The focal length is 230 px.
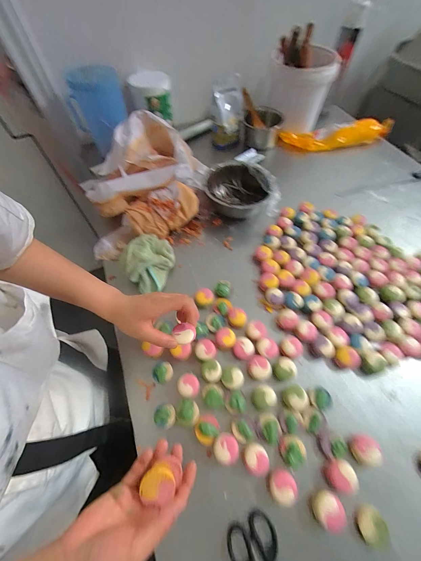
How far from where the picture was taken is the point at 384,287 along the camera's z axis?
0.489 meters

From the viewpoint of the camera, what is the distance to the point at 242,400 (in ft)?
1.284

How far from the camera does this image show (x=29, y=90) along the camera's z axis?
669 mm

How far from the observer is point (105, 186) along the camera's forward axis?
514 millimetres

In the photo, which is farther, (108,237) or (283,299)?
(108,237)

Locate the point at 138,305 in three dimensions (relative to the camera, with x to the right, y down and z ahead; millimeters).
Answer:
(-106, 37, 341)

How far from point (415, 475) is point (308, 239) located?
1.475 feet

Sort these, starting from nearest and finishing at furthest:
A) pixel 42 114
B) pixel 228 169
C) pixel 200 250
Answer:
pixel 200 250, pixel 228 169, pixel 42 114

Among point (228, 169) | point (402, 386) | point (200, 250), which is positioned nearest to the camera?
point (402, 386)

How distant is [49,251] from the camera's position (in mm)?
353

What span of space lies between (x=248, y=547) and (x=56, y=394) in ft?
1.074

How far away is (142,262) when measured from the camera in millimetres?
492

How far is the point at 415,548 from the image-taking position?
0.307 meters

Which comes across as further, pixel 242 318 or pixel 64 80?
pixel 64 80

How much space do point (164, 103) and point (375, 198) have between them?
0.677 metres

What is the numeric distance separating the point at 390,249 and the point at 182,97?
0.771 meters

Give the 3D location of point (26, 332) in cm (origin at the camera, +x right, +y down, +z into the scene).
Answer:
(-16.6, 4.6, 20.8)

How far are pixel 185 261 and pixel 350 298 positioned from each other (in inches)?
14.41

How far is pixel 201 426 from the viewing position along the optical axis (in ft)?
1.218

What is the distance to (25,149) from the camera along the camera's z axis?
841 mm

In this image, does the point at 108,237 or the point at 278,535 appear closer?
the point at 278,535

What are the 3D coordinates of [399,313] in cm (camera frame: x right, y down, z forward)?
(37.9, 6.6, 46.4)

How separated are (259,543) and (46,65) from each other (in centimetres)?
105.6
